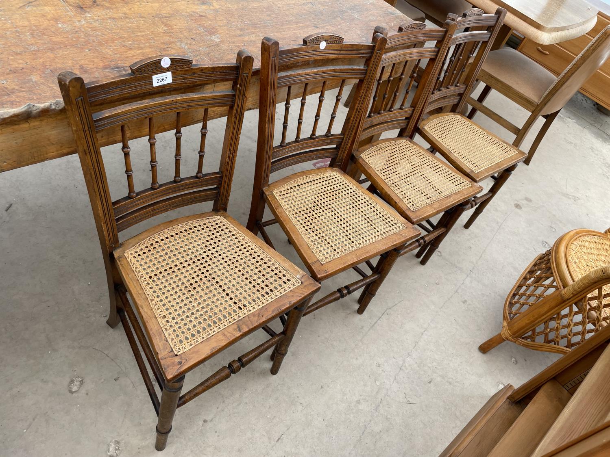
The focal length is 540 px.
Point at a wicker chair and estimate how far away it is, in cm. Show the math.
Position in the image: (186, 252)
Endpoints: (143, 59), (216, 382)
Apparent span = √((216 − 143)² + (382 − 59)²) = 331 px
Actual span ≈ 71.5 cm
Distance = focal length × actual span / apparent span = 540 × 71.5 / 331 = 116.6 cm
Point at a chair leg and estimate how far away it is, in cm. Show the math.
Position in the image: (288, 336)
Endpoints: (271, 373), (309, 298)
Apparent span = √((309 − 271)² + (373 − 298)²) = 84 px
Actual span ≈ 21.2 cm
Distance = focal length × actual span / apparent span = 540 × 21.2 / 84 = 136.3 cm
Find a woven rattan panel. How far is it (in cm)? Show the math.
Position in the image: (204, 278)
Endpoints: (138, 279), (297, 278)
Apparent span = √((297 − 138)² + (279 − 278)²) = 159 px
Actual span ≈ 35.0 cm
Distance = focal length × actual span / apparent span = 540 × 35.0 / 159 = 118.9 cm
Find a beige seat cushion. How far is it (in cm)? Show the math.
Position in the image: (516, 75)
Endpoints: (484, 62), (548, 87)
Apparent span = √((548 − 484)² + (87 − 62)²) = 69 px
Actual span ≈ 29.6 cm
Distance = focal length × actual span / apparent span = 540 × 29.6 / 69 = 231.7 cm
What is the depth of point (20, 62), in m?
1.095
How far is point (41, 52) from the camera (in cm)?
113.4
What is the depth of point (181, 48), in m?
1.271
